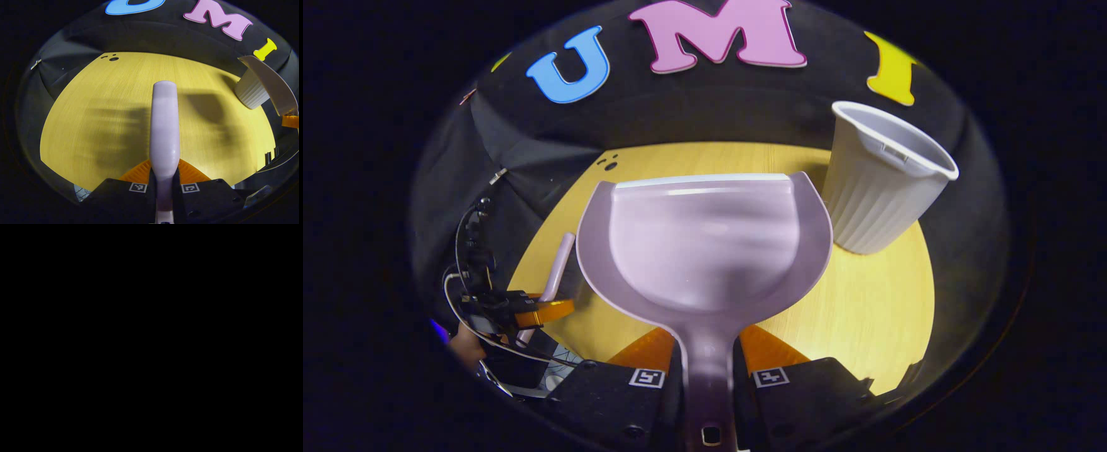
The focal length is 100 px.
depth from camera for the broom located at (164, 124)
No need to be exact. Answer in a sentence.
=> That's 11 cm.
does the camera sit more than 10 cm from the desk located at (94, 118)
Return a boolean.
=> true
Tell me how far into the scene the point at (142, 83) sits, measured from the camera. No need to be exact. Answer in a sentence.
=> It's 35 cm away.
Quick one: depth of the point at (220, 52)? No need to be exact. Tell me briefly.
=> Approximately 40 cm.
